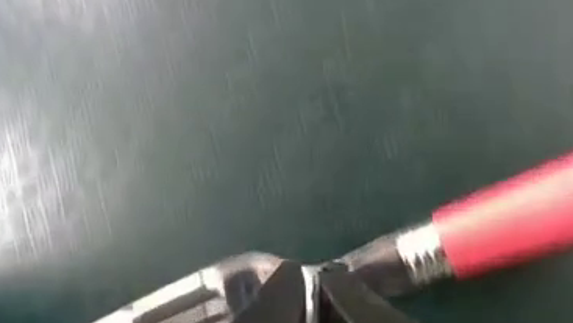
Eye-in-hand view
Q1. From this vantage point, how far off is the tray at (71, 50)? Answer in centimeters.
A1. 16.0 cm

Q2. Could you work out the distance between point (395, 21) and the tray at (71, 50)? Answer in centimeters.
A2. 10.0 cm

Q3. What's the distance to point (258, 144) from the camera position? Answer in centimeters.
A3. 13.9 cm

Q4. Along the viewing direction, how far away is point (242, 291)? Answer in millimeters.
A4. 130 mm

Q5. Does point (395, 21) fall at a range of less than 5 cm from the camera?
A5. no

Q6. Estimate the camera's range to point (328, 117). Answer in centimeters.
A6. 13.3 cm

